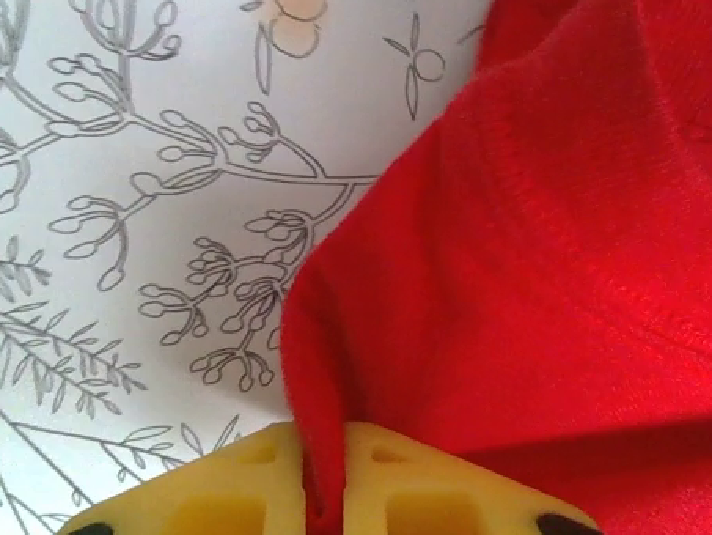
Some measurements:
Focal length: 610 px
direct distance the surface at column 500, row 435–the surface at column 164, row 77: 93 mm
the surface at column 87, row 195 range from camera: 112 mm
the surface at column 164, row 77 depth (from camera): 113 mm
